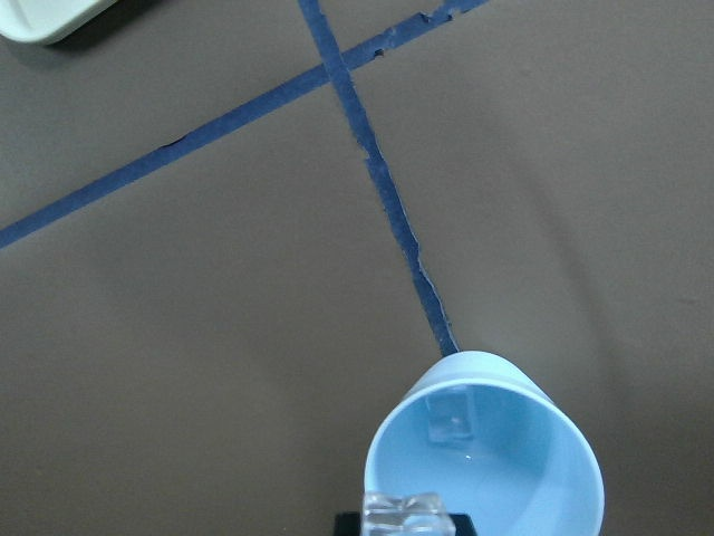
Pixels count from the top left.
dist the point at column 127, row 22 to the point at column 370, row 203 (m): 0.163
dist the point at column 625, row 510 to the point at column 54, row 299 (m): 0.320
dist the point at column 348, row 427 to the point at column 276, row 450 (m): 0.043
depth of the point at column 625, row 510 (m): 0.240
